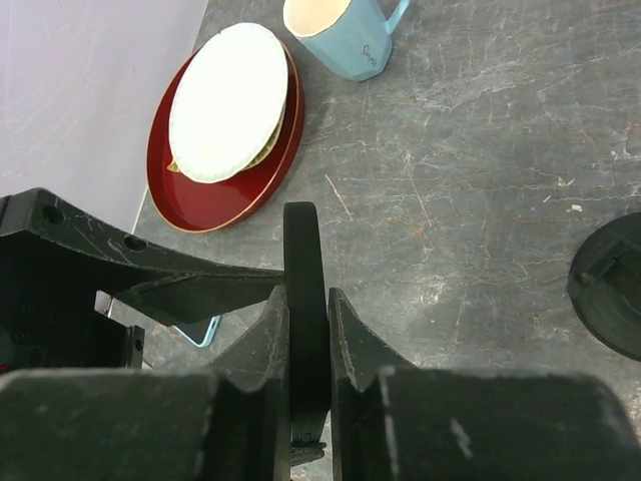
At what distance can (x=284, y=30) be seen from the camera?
0.542m

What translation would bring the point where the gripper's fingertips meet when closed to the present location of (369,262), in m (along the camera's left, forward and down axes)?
(-0.055, 0.267, 0.001)

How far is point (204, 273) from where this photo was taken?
0.580 ft

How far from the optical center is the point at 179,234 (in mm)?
591

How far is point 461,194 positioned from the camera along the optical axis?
37.6 cm

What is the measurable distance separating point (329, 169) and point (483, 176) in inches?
6.85

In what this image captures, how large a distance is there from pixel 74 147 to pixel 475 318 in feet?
2.079

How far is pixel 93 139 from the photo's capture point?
0.639 meters

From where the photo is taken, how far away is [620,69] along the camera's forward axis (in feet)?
1.057

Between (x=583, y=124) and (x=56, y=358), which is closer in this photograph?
(x=56, y=358)

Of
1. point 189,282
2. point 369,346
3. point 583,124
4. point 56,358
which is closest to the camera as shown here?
point 369,346

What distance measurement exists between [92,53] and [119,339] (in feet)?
1.937

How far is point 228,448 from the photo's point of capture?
3.5cm

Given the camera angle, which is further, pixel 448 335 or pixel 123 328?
pixel 448 335

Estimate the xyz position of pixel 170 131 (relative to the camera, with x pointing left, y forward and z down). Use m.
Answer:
(0.205, 0.539, -0.152)

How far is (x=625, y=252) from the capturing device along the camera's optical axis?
15.0cm

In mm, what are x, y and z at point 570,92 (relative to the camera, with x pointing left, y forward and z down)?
(-221, 340, -130)

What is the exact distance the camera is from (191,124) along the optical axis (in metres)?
0.536

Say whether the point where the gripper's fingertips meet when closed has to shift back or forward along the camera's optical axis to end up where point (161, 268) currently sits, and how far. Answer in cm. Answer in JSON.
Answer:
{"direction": "forward", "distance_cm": 1.9}

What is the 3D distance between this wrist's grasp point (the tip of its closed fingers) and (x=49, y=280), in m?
0.102

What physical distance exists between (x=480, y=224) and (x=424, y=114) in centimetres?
13.3

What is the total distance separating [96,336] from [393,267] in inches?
11.30

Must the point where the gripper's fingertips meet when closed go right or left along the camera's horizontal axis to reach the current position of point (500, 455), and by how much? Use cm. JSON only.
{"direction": "right", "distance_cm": 1.6}

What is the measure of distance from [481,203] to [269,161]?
260 millimetres

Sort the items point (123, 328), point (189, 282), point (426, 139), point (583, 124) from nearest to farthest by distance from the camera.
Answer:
point (189, 282) < point (123, 328) < point (583, 124) < point (426, 139)

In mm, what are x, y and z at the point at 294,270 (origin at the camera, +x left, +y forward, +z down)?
(8, 126, 9)

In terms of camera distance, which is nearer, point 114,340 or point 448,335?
point 114,340
